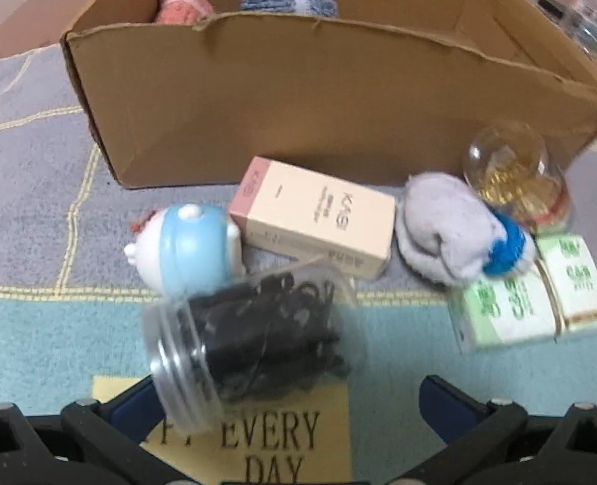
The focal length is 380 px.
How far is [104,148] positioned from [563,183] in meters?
0.243

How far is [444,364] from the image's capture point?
0.559 ft

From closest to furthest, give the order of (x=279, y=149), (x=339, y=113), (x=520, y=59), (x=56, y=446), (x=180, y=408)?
(x=56, y=446), (x=180, y=408), (x=339, y=113), (x=279, y=149), (x=520, y=59)

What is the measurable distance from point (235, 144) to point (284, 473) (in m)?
0.156

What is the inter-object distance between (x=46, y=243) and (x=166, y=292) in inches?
3.87

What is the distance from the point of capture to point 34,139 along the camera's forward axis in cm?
22.9

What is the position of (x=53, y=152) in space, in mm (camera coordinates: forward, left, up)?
(222, 169, 67)

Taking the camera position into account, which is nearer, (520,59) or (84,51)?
(84,51)

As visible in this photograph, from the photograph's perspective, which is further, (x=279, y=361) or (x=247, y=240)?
(x=247, y=240)

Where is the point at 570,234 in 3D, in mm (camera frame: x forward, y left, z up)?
(228, -197, 12)

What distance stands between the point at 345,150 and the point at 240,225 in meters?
0.067

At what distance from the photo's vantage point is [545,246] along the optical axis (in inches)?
7.68

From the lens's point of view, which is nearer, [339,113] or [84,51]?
[84,51]

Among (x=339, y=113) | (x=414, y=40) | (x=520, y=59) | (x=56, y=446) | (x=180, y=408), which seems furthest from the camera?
(x=520, y=59)

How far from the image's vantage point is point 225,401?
0.392 feet

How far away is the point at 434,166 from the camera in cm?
20.5

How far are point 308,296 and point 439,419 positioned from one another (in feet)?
0.208

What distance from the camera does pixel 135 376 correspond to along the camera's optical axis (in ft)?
0.510

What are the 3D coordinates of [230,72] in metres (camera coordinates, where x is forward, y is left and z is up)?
(0.149, 0.028, 0.072)

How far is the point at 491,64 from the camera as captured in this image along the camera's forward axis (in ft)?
0.464

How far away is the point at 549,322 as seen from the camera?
0.546 ft

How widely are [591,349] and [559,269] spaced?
0.194ft

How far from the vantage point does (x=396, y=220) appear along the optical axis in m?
0.192
